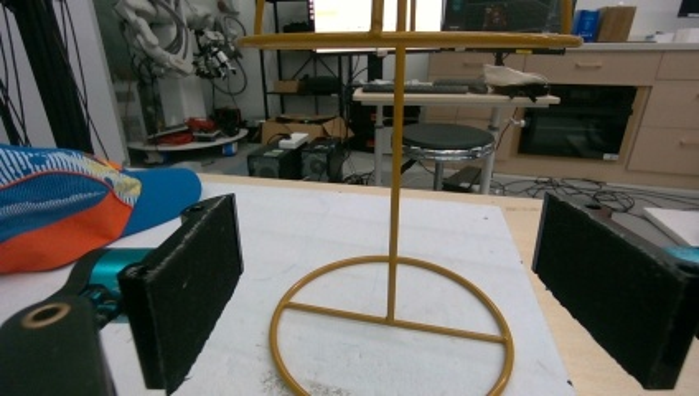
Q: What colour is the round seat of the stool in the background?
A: Black
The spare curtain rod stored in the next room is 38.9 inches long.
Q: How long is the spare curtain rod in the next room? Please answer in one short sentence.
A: The spare curtain rod is 38.9 inches long.
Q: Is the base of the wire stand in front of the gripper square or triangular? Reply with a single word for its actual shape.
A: Round
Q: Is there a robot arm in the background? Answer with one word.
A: Yes
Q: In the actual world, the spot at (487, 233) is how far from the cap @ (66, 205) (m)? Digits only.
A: 0.395
